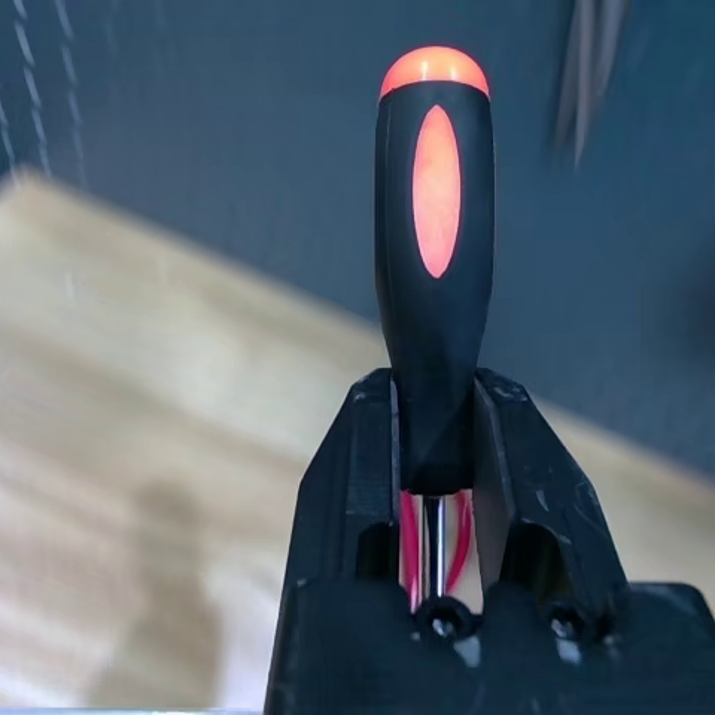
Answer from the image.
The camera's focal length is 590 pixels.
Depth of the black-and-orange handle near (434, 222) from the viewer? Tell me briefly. The black-and-orange handle near (434, 222) appears at a camera distance of 11.0 cm.
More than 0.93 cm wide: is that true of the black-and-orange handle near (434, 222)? Yes.
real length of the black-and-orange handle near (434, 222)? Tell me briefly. Measured along its longest side, the black-and-orange handle near (434, 222) is about 8.5 cm.
